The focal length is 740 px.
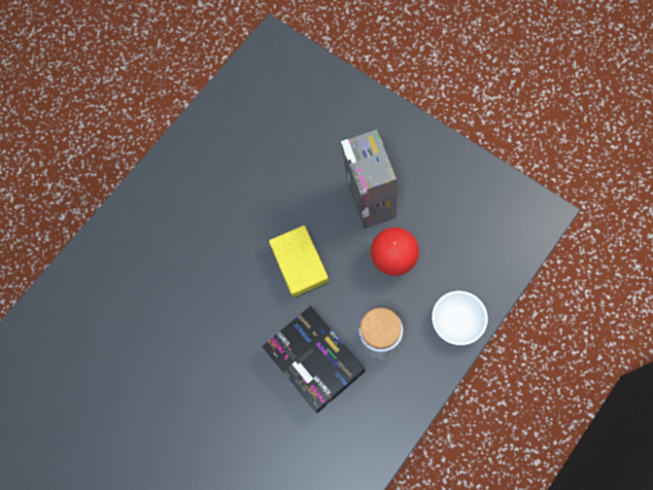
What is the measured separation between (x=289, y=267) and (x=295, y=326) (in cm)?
10.2

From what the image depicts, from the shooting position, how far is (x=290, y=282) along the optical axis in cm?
125.4

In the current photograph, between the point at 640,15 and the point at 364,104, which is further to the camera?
the point at 640,15

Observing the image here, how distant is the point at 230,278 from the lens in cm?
130.2

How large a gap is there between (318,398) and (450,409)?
86.3 cm

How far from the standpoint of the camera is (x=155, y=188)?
53.79 inches

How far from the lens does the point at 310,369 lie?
3.953ft

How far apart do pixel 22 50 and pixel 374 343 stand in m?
1.832

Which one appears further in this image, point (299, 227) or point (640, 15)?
point (640, 15)

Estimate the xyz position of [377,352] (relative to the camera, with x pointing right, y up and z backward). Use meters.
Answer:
(0.080, -0.168, -1.156)

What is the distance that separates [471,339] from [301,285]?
29.6 cm

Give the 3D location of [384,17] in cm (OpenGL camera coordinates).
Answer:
(18.2, 71.9, -233.8)

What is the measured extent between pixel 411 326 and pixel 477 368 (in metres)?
0.807

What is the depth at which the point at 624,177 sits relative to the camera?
211.1 cm

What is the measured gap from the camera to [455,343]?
1206mm

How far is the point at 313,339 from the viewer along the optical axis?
1.219 meters

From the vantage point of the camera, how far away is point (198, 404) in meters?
1.240

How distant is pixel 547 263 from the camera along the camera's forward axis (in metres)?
2.055

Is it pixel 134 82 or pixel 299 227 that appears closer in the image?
pixel 299 227

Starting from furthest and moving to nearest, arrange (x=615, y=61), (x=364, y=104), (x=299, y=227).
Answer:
(x=615, y=61) > (x=364, y=104) > (x=299, y=227)

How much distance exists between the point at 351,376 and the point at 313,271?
18.8 cm

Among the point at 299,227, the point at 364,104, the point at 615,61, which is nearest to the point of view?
the point at 299,227

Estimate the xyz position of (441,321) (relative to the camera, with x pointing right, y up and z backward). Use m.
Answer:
(0.193, -0.128, -1.239)
